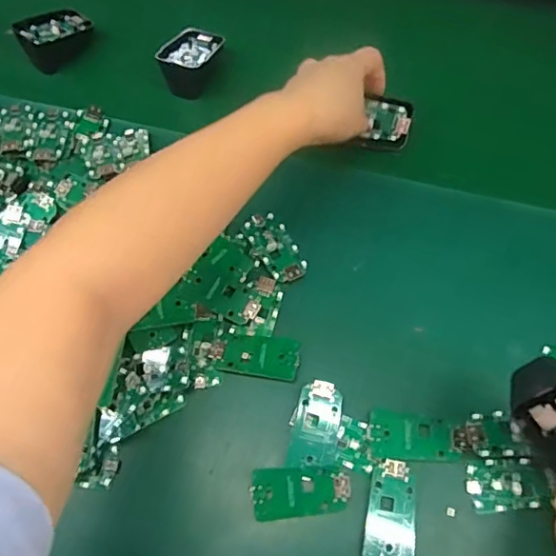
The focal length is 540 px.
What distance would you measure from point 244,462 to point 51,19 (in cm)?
46.0

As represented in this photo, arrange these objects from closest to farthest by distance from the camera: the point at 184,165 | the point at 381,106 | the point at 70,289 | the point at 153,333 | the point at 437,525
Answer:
the point at 70,289
the point at 184,165
the point at 437,525
the point at 153,333
the point at 381,106

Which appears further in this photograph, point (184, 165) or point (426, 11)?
point (426, 11)

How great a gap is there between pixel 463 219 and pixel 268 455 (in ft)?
0.87

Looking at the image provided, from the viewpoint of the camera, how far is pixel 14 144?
468 mm

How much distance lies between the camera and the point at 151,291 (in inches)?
12.14

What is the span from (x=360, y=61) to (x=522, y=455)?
30.6 centimetres

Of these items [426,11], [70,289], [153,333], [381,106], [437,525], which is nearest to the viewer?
[70,289]

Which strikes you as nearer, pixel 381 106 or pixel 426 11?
pixel 381 106

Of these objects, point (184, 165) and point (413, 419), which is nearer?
point (184, 165)

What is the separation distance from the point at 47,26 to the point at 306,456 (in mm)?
468

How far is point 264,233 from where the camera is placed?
43.5cm

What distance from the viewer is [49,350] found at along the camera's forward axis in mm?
259

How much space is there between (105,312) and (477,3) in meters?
0.87

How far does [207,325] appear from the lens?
40.8cm

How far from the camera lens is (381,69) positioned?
0.45m

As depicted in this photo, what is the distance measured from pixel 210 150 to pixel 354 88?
140 mm

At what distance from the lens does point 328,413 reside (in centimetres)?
37.1

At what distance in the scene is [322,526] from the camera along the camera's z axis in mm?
352

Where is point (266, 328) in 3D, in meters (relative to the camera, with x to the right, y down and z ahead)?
(-0.009, 0.038, 0.406)

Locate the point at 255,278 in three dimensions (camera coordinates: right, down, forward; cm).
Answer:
(-1.7, 0.0, 42.1)

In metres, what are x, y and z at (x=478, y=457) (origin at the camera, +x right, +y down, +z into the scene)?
(0.132, 0.118, 0.359)

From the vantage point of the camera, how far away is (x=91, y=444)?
0.36 metres
